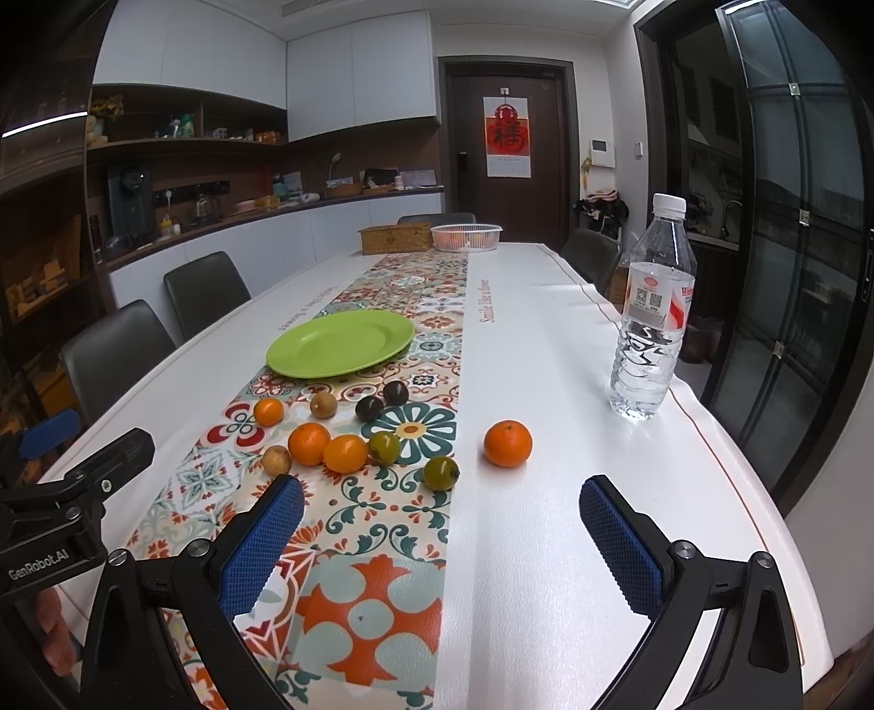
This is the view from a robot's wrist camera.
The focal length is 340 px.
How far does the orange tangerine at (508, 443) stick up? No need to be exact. 3 cm.
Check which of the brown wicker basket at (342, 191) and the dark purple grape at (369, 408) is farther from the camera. The brown wicker basket.
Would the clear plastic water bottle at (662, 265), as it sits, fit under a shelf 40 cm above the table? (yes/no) Yes.
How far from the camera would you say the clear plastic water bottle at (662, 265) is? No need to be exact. 23 cm.
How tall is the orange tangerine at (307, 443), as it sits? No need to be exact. 3 cm.
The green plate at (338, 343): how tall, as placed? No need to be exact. 2 cm.
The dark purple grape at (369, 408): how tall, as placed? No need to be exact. 2 cm.
